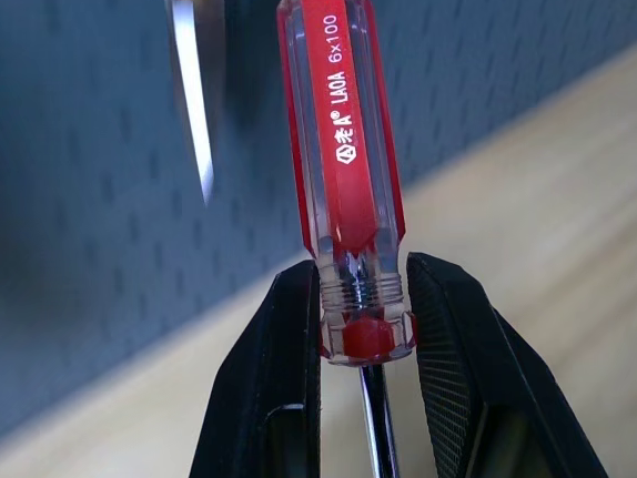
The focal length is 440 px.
Prompt: Can you tell how far the red-handled screwdriver seen at <342, 176> is from the camera in centimeters? Roughly is fine.
Response: around 9 cm

Prompt: Along the viewing direction, how far away is pixel <100, 206> in centimeters? Roughly is fine.
Response: around 19 cm

Prompt: Could you estimate how far pixel <108, 250> is from the camera in centimeters? Roughly is fine.
Response: around 21 cm

Prompt: Next: pixel <157, 314> or pixel <315, 333>, which is closer to the camera?
Response: pixel <315, 333>

Prompt: Range to pixel <327, 34> in centimeters? Roughly is fine.
Response: around 10 cm

Prompt: Give the depth of pixel <464, 135> relative to the camera. Answer in centimeters. Roughly is fine.
Response: around 30 cm

Prompt: Quick one: depth of pixel <371, 383> in centimeters? Roughly is fine.
Response: around 10 cm

